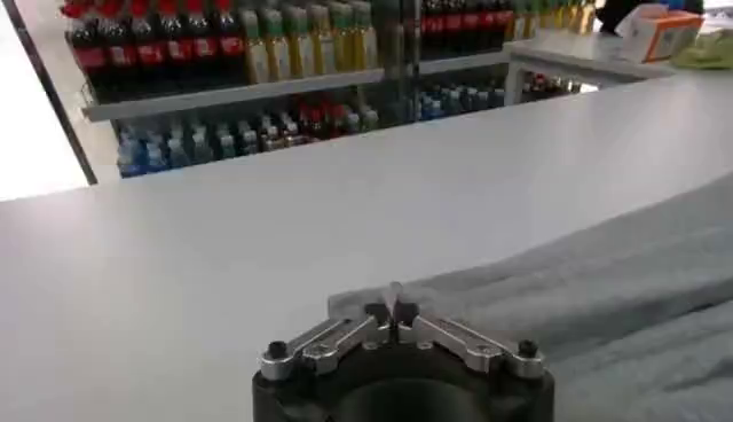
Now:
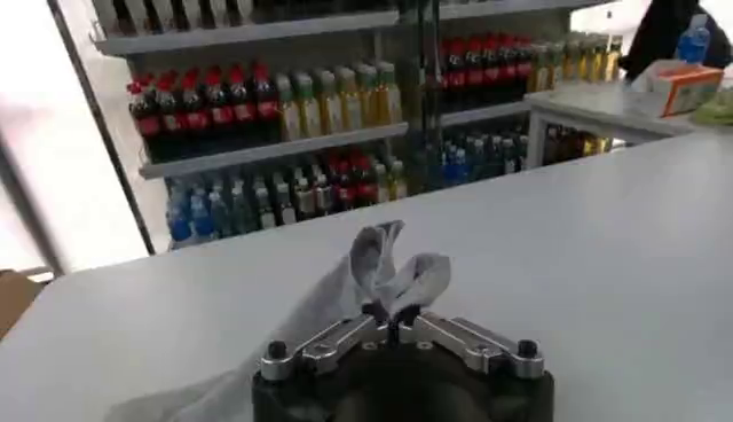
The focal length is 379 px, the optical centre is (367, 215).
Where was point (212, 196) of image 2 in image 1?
[171, 144]
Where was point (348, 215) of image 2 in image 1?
[336, 142]
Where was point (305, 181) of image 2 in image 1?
[274, 130]
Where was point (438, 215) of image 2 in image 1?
[434, 141]
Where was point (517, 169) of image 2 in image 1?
hidden
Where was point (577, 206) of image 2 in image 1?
[579, 134]
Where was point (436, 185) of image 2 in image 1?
hidden
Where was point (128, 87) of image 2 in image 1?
[63, 10]
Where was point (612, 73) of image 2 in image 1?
[586, 28]
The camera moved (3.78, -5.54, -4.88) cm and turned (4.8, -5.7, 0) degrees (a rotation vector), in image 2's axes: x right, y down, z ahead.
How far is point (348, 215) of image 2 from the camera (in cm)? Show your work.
In image 1: (336, 142)
Lens distortion: small
Without the rotation = (336, 142) rotated by (-4.8, 5.7, 0) degrees = (374, 175)
Parallax in y = 175 - 215 = -40 px
Pixels from centre = 175 - 215 = -40 px
Depth = (focal length * move down - pixels from centre * move ahead) / parallax = (379 * (-5.54) - (-40) * (-4.88)) / (-40) = (-2099.66 - 195.2) / (-40) = -2294.86 / (-40) = 57.4 cm
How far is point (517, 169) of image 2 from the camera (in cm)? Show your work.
In image 1: hidden, so can't triangulate
Estimated depth ~ 156.9 cm
